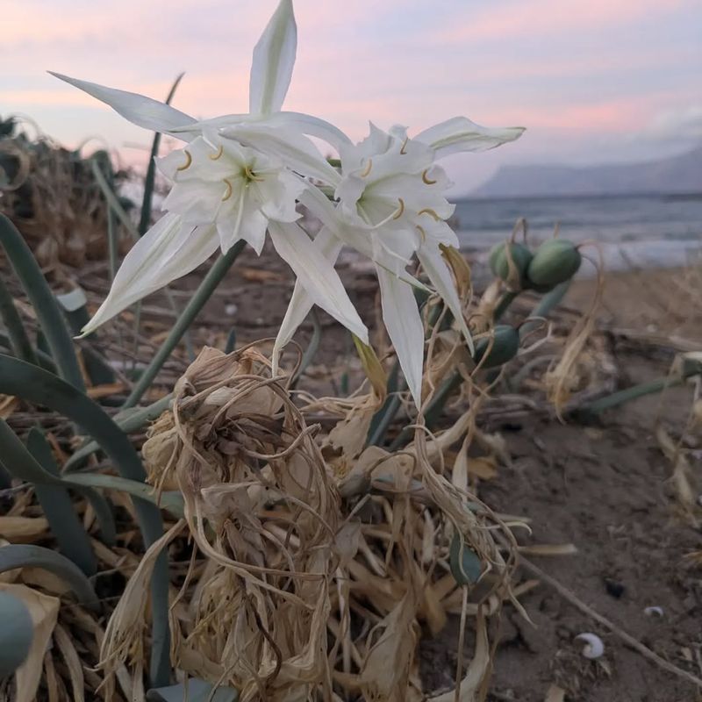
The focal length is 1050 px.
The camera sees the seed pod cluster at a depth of 22.4 inches.
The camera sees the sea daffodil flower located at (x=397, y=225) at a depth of 16.2 inches.
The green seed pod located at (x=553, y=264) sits 22.1 inches from the camera.
